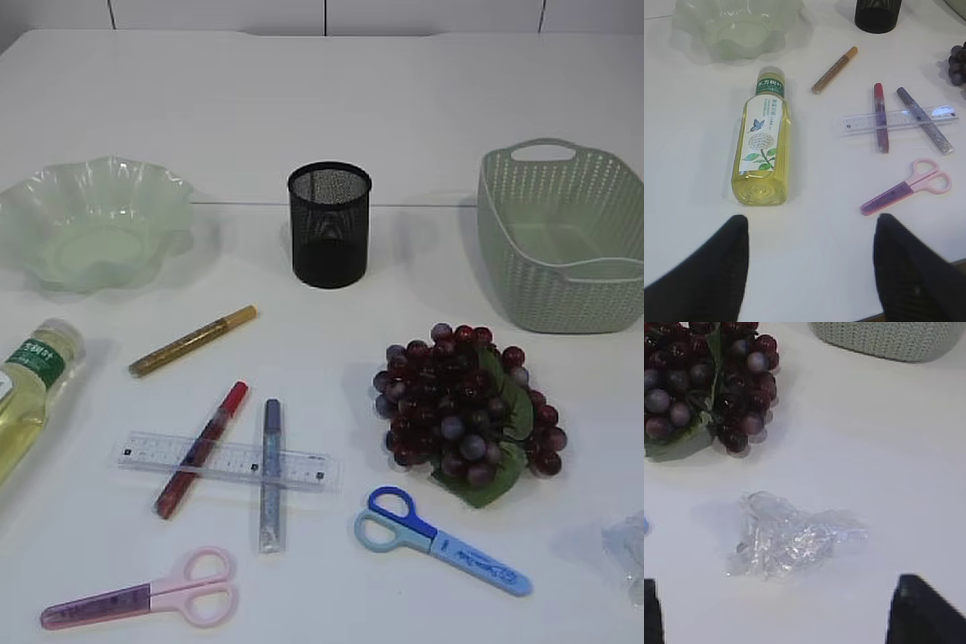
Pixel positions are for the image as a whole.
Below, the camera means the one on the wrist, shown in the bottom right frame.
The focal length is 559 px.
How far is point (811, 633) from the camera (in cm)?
34.9
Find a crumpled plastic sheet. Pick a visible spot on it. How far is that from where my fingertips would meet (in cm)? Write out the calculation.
Where the fingertips would meet: pixel (773, 592), depth ≈ 12.1 cm
Crumpled plastic sheet: pixel (788, 533), depth ≈ 38.7 cm
Forward = object depth − fingertip depth = 38.7 − 12.1 = 26.6 cm
Right of the fingertips ≈ 0.8 cm
Down from the fingertips ≈ 1.5 cm
Total distance = √(forward² + right² + down²) = √(26.6² + 0.8² + 1.5²) = 26.7 cm
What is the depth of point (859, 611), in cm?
35.9
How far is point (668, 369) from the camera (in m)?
0.424
